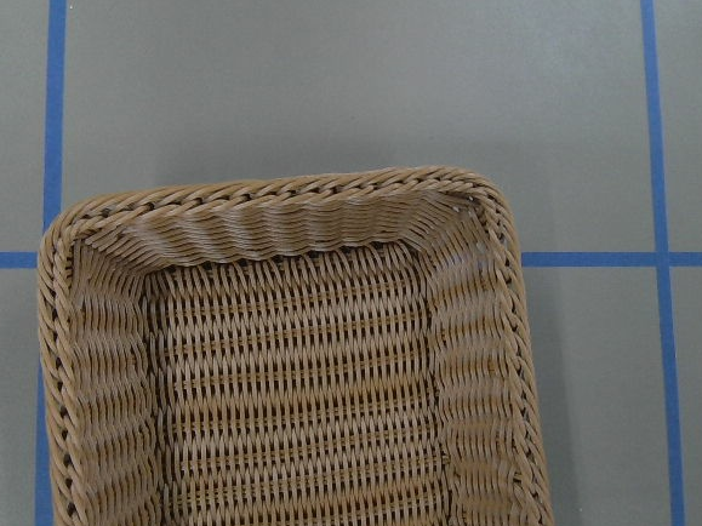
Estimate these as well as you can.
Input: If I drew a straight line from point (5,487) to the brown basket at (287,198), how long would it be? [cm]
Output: About 23.7cm apart.
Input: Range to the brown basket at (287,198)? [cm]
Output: Close to 29.7cm.
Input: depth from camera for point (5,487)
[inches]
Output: Looks like 12.7in.
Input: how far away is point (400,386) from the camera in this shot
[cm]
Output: I'd say 34.8cm.
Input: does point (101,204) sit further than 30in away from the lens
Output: No
